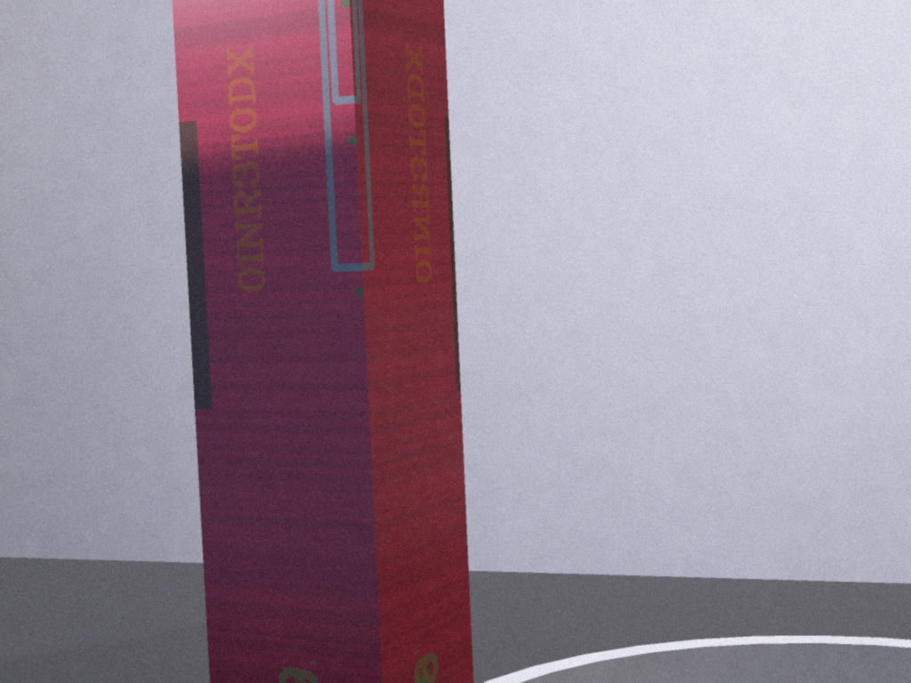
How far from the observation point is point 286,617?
1.048ft

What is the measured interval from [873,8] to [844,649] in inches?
96.87

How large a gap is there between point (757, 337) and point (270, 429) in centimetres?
233.5

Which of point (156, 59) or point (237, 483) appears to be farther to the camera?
point (156, 59)

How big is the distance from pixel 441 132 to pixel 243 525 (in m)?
0.096

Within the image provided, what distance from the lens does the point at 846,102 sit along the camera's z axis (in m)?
2.495

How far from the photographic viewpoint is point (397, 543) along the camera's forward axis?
1.033ft

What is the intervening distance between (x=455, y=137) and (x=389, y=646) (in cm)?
251.3

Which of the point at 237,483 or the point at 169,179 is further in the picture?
the point at 169,179

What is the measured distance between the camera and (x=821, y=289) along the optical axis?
2.535 metres

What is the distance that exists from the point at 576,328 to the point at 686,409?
0.245 m

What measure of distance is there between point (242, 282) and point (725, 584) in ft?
0.910

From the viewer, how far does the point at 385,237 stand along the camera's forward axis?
312 millimetres

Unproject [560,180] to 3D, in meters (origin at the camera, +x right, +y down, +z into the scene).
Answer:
(0.188, -0.290, 2.710)

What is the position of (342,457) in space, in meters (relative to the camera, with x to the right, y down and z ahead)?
(-0.023, 0.024, 0.310)

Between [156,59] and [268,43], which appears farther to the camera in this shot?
[156,59]

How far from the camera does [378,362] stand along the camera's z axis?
0.309 m

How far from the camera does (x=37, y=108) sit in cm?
317.1

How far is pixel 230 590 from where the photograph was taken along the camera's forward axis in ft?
1.070

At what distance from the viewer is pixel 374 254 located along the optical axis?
0.308 m

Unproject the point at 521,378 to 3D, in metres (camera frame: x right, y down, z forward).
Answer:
(0.122, 0.068, 2.769)
